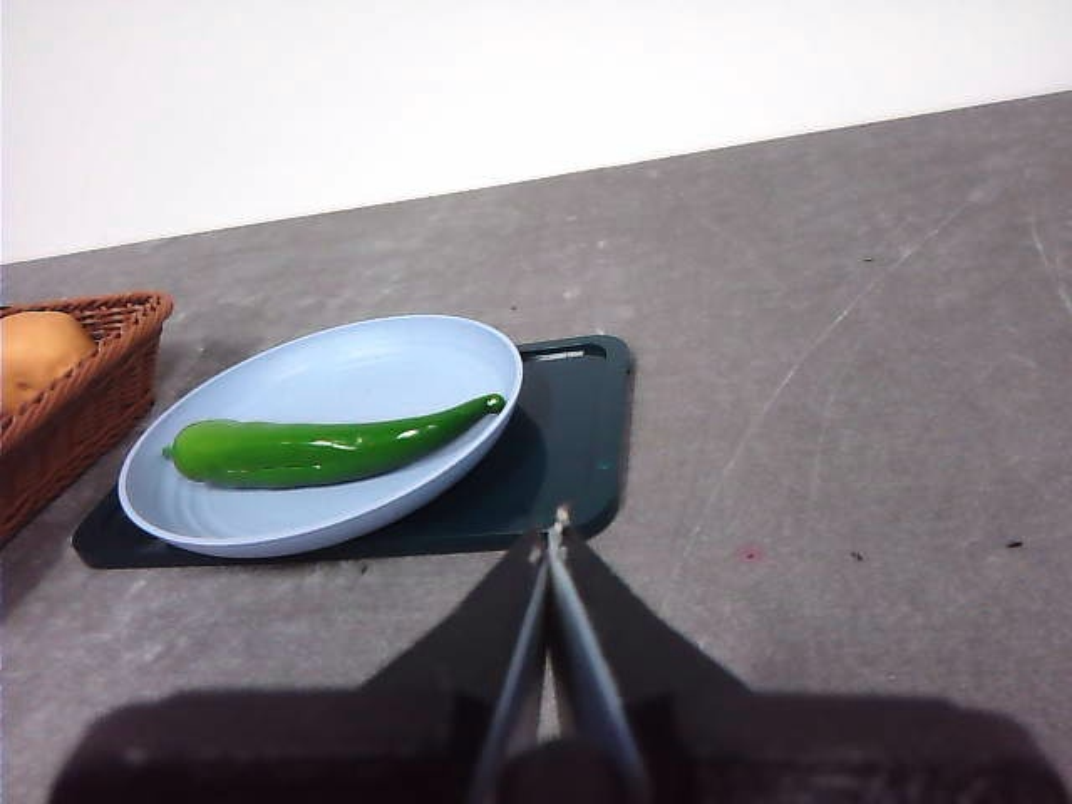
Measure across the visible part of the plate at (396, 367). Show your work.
Physical size ≈ 19.1 cm
Opposite edges: (124, 510), (521, 368)
Size in pixels = √((521 − 124)² + (510 − 368)²) = 422 px
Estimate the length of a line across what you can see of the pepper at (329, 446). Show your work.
Physical size ≈ 13.8 cm
Opposite edges: (172, 461), (459, 434)
Size in pixels = √((459 − 172)² + (461 − 434)²) = 288 px
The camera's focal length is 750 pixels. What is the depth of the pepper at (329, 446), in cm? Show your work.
Depth = focal length × physical size / size in pixels = 750 × 13.8 / 288 = 35.9 cm
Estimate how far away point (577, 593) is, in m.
0.102
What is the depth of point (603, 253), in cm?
55.6
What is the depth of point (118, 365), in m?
0.431
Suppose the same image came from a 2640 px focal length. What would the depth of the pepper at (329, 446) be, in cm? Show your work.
Depth = focal length × physical size / size in pixels = 2640 × 13.8 / 288 = 126.5 cm
